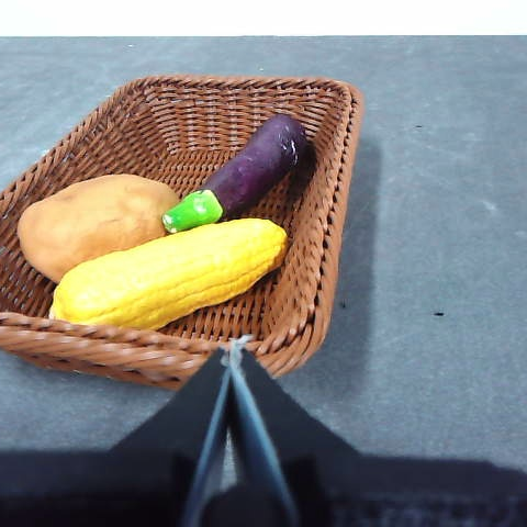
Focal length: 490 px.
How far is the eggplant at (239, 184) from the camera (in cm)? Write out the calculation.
Actual size ≈ 3.0 cm
Endpoints: (223, 166), (256, 202)
Apparent size = √((256 − 223)² + (202 − 166)²) = 49 px
Depth = focal length × actual size / apparent size = 490 × 3.0 / 49 = 30.0 cm
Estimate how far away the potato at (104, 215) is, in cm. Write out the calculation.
Actual size ≈ 8.5 cm
Endpoints: (23, 251), (169, 187)
Apparent size = √((169 − 23)² + (251 − 187)²) = 159 px
Depth = focal length × actual size / apparent size = 490 × 8.5 / 159 = 26.2 cm
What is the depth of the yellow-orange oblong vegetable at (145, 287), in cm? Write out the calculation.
Actual size ≈ 12.9 cm
Endpoints: (52, 316), (286, 244)
Apparent size = √((286 − 52)² + (316 − 244)²) = 245 px
Depth = focal length × actual size / apparent size = 490 × 12.9 / 245 = 25.8 cm
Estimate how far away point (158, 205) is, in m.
0.269
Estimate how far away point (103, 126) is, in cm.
36.0
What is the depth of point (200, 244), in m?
0.256
